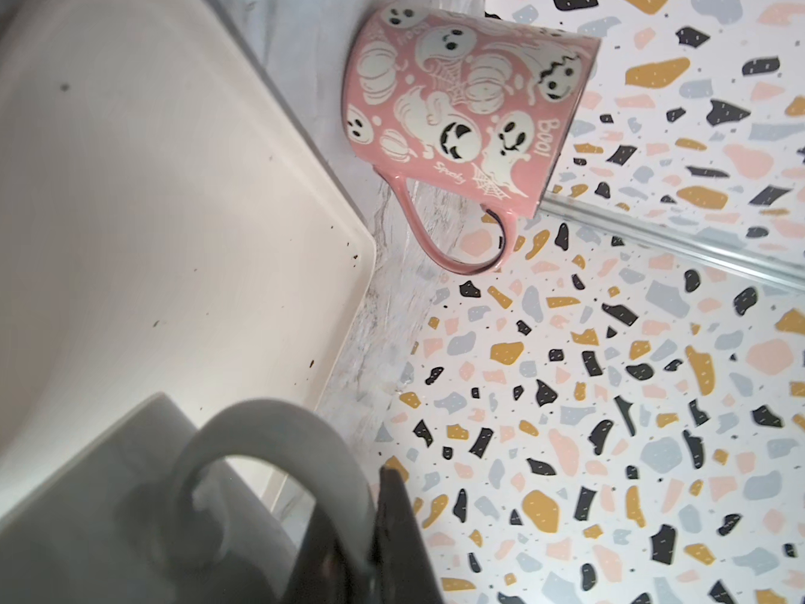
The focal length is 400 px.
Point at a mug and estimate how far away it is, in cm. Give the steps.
Pixel: (462, 89)
Edges: (342, 99), (555, 164)
Apparent size = sqrt((555 - 342)**2 + (164 - 99)**2) = 223 px
Real size ~ 11.4 cm
Depth = focal length * real size / apparent size = 400 * 11.4 / 223 = 20.4 cm
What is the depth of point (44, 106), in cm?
10.0
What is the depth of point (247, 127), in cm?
16.6
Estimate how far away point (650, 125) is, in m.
0.517
